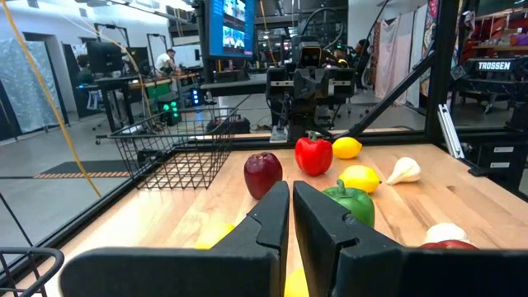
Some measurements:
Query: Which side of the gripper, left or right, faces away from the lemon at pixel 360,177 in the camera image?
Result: Left
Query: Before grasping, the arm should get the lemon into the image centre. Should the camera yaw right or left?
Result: Right
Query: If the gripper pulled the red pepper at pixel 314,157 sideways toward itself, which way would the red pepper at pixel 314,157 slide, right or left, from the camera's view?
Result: Left
